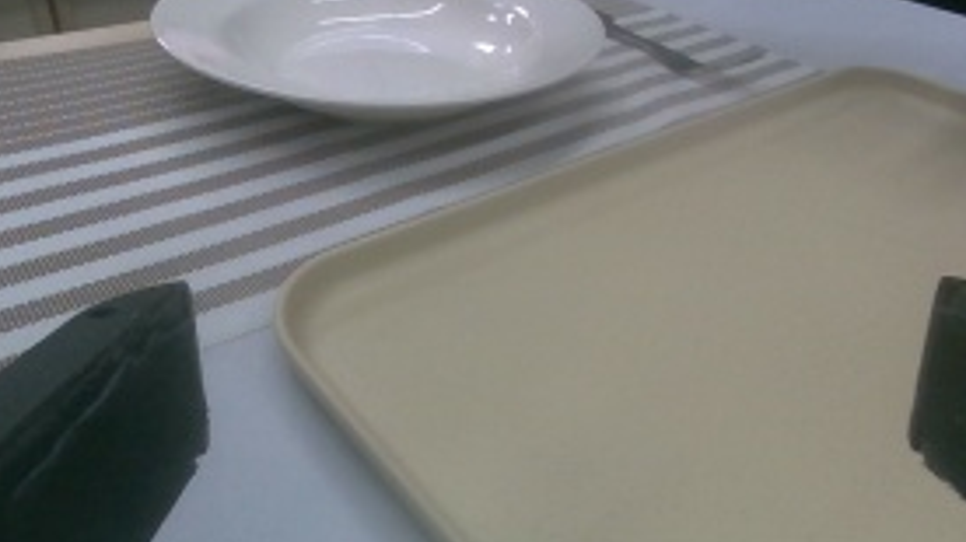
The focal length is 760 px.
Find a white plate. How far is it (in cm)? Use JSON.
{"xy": [362, 33], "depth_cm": 41.9}
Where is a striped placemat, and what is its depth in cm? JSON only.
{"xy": [68, 180], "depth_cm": 29.1}
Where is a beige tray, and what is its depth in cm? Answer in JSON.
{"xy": [610, 354], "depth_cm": 23.0}
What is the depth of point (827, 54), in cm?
47.0
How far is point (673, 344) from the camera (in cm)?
23.6
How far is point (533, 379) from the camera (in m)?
0.219
